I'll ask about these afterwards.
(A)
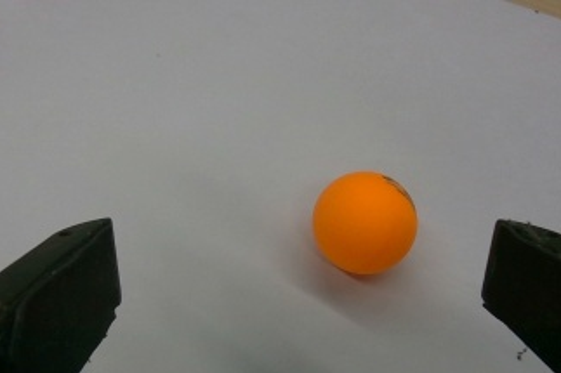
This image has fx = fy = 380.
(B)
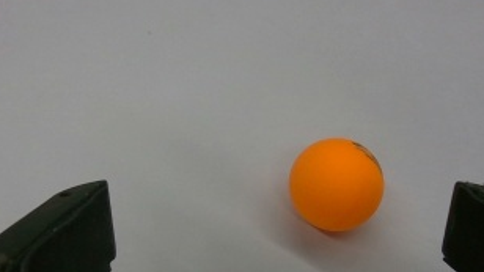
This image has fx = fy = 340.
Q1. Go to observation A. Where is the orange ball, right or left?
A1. Right

